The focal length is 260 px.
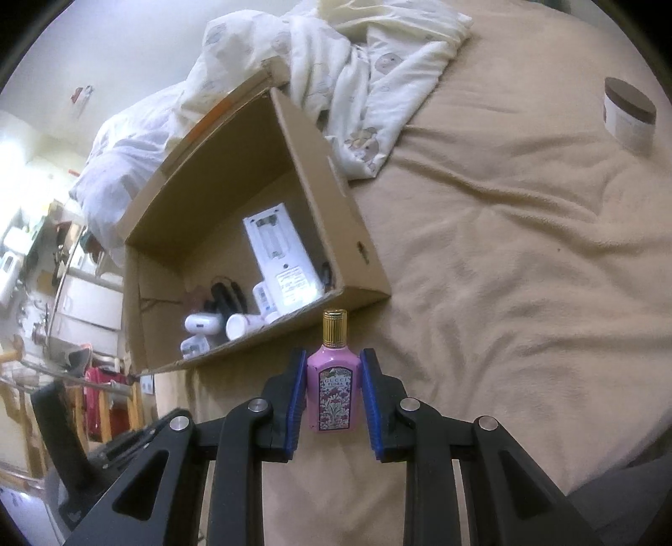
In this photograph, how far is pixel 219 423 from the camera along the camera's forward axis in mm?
71

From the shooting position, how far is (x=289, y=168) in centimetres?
26.1

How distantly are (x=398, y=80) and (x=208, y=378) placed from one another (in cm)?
43.4

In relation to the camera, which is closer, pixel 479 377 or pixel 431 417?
pixel 431 417

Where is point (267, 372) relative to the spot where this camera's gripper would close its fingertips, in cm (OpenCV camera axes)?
(-6.7, 4.1, 10.6)

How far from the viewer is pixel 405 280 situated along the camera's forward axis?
0.640ft

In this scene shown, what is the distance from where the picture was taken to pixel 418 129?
8.80 inches

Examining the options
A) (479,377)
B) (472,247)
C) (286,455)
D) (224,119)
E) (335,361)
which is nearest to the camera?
(286,455)

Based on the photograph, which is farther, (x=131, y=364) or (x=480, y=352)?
(x=131, y=364)

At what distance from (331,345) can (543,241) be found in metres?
0.17

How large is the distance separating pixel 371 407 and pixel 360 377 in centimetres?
2.8

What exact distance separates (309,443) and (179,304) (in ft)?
0.85

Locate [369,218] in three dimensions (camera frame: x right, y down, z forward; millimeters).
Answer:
(32, -69, 234)

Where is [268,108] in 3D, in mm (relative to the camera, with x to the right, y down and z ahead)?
(-57, -157, 174)

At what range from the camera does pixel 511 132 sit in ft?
0.55

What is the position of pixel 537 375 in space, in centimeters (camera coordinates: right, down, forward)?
(12.9, 5.3, 12.1)

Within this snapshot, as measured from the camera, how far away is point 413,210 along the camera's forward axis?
0.21m

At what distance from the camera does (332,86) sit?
247mm

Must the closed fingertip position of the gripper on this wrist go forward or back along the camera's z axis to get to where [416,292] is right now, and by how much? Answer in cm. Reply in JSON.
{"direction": "forward", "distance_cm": 5.7}

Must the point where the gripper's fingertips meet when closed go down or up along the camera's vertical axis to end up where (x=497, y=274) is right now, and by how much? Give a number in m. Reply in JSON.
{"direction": "up", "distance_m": 0.049}

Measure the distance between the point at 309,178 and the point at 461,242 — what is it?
0.401 feet

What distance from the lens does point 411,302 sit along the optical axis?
0.610 ft

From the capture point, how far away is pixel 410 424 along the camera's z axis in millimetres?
69

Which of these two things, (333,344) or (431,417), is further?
(333,344)

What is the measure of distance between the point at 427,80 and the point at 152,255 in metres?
0.43

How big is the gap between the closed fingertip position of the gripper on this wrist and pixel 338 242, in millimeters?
63

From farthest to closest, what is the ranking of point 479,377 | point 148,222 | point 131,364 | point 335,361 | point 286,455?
1. point 148,222
2. point 131,364
3. point 479,377
4. point 335,361
5. point 286,455
